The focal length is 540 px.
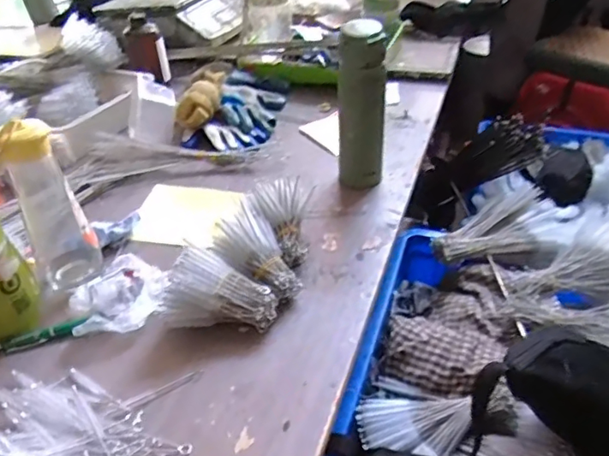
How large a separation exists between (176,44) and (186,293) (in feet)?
2.71

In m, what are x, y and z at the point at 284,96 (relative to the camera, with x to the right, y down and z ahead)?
(-0.037, -0.250, 1.014)

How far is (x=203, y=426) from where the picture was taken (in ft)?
1.58

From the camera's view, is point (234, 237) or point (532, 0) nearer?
point (234, 237)

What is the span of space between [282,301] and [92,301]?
0.682 feet

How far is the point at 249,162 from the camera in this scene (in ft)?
2.71

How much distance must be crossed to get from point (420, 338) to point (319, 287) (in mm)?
172

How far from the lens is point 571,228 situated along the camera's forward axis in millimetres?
795

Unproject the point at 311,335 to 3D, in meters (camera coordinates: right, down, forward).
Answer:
(0.007, 0.111, 0.552)

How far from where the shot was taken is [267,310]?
553mm

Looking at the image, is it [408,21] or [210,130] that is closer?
[210,130]

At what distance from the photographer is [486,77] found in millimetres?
1651

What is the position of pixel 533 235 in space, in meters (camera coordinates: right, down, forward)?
(0.349, 0.012, 0.814)

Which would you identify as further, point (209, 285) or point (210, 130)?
point (210, 130)

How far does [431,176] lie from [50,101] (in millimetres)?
872

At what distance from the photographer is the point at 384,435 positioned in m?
0.60

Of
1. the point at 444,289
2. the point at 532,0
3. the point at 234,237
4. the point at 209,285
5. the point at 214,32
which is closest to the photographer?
the point at 209,285

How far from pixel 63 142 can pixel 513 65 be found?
119.9cm

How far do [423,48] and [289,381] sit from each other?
2.857 feet

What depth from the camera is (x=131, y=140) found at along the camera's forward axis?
836mm

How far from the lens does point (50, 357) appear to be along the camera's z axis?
0.55m

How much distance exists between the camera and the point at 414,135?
88.6 cm

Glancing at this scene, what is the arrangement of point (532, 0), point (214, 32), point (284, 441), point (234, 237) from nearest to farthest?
point (284, 441) < point (234, 237) < point (214, 32) < point (532, 0)
